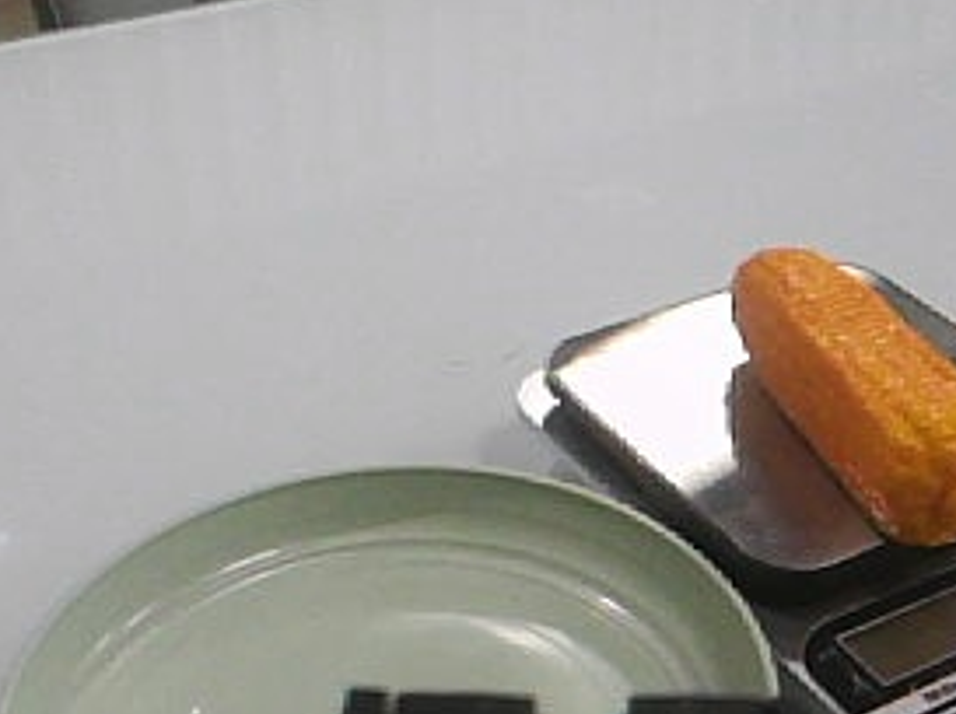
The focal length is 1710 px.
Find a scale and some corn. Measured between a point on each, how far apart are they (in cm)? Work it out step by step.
Scale: at (919, 645), depth: about 46.7 cm
Corn: at (880, 404), depth: about 47.1 cm
Offset across the image: about 6.6 cm
Depth offset = 47.1 - 46.7 = 0.4 cm
Total distance = sqrt(offset across the image^2 + depth offset^2) = sqrt(6.6^2 + 0.4^2) = 6.6 cm
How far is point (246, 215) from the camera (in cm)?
73.1
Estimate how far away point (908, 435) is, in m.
0.46
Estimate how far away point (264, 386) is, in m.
0.62
